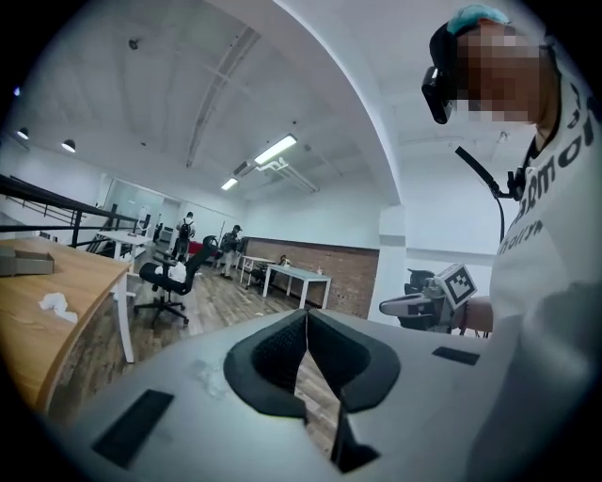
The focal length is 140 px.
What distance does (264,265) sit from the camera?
3606 mm

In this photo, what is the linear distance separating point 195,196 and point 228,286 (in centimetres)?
379.3

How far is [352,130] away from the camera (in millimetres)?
1013

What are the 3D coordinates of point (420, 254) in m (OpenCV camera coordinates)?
(1.842, 0.242, 1.862)

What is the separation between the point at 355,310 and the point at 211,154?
17.766 feet

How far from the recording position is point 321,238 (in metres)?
3.165

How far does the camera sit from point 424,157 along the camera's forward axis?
1946 millimetres

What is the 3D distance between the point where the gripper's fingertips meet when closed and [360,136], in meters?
1.439

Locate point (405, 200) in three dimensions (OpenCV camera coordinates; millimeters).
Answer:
(1772, -665, 2118)

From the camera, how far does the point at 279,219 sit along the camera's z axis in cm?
423.8

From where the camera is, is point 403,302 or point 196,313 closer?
point 403,302

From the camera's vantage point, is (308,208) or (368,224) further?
(308,208)

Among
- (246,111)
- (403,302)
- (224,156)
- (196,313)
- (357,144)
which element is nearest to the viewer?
(403,302)

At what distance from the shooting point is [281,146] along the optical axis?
2235 millimetres

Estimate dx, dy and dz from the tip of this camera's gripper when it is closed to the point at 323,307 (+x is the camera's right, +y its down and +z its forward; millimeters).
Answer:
(394, 1359, 2657)

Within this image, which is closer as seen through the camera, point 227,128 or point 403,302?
point 403,302

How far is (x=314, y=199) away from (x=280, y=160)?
1301 millimetres

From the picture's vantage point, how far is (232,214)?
5.522m

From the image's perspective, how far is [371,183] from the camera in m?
2.629

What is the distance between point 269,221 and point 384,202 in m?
3.411

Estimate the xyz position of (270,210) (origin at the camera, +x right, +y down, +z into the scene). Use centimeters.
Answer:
(-112.4, -97.9, 468.8)

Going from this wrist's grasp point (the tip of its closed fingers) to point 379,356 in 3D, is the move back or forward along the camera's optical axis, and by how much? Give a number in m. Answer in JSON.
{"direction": "back", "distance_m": 0.057}

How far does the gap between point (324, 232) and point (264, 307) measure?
6.492 ft

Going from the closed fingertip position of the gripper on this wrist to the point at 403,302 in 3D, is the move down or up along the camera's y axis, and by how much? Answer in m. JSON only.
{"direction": "down", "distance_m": 0.070}

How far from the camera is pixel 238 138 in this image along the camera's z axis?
9.049 ft

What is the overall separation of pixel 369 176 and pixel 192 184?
5762 millimetres

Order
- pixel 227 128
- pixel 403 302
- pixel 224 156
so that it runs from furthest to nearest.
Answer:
pixel 224 156 → pixel 227 128 → pixel 403 302
